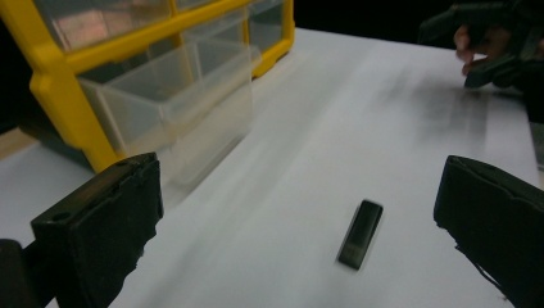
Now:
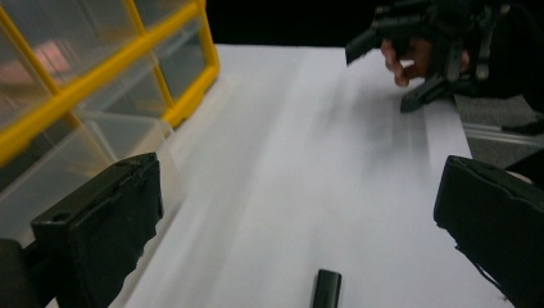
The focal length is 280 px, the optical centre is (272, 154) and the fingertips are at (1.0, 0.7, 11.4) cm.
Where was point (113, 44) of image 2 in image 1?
out of view
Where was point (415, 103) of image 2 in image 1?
[482, 76]
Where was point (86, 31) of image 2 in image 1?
out of view
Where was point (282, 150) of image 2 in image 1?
[340, 114]
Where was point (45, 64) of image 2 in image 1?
out of view
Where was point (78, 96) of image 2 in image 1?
[188, 23]
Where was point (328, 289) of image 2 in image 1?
[369, 216]
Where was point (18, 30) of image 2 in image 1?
out of view
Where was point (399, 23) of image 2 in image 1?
[480, 8]
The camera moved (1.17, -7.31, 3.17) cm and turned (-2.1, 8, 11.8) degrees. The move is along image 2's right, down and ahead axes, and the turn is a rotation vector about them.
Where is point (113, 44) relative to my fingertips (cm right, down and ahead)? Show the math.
In image 1: out of view, so can't triangulate
Estimated depth ≈ 27.3 cm
Right of the camera ≈ -15.7 cm
Down from the camera ≈ -10.9 cm
Offset = (right, down, depth) - fingertips = (-15.7, -10.9, 27.3) - (1.0, 0.7, 11.4) = (-16.7, -11.6, 15.9) cm
Is that point where the fingertips would close? no
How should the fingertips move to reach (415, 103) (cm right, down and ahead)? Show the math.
In image 1: (482, 76)
Lens distortion: small
Corrected for the turn = (482, 76) rotated by (2.1, -8, -11.8) degrees = (410, 37)
Shift in y = 37 - 103 = -66 px
Pixels from centre = 37 - 154 = -117 px
Depth = (focal length × move down - pixels from centre × move ahead) / shift = (280 × (-7.31) - (-117) × 3.17) / (-66) = (-2046.8 - (-370.89)) / (-66) = -1675.91 / (-66) = 25.4 cm
Right of the camera = (x - centre x) × depth / focal length = (415 - 272) × 25.4 / 280 = 13.0 cm
Down from the camera = (y - centre y) × depth / focal length = (103 - 154) × 25.4 / 280 = -4.6 cm
Offset = (right, down, depth) - fingertips = (13.0, -4.6, 25.4) - (1.0, 0.7, 11.4) = (12.0, -5.3, 14.0) cm
Is that point where the fingertips would close? no
